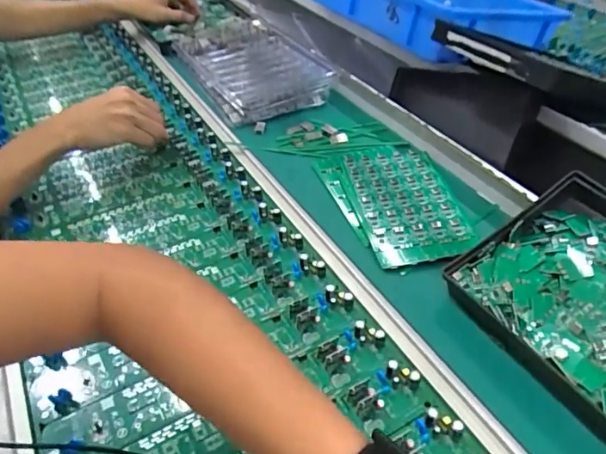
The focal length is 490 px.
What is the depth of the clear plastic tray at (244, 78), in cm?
79.8
